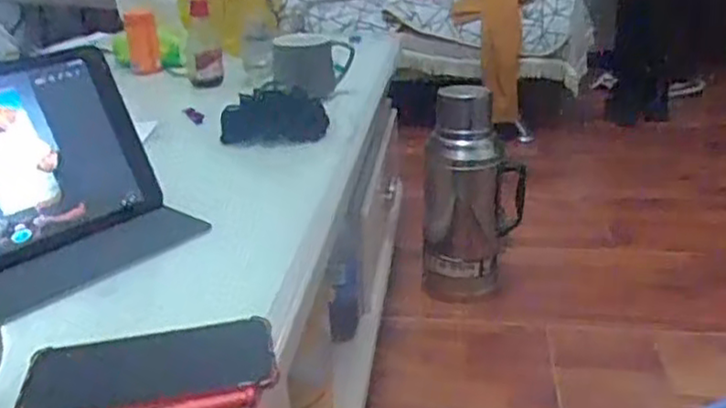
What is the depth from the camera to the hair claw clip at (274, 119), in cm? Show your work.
Opposite edges: (220, 121), (328, 116)
Physical span parallel to the image plane ≈ 13.9 cm
Apparent span = √((328 − 220)² + (121 − 116)²) = 108 px
Focal length ≈ 710 px
Depth = focal length × physical span ÷ apparent span = 710 × 13.9 ÷ 108 = 91.4 cm
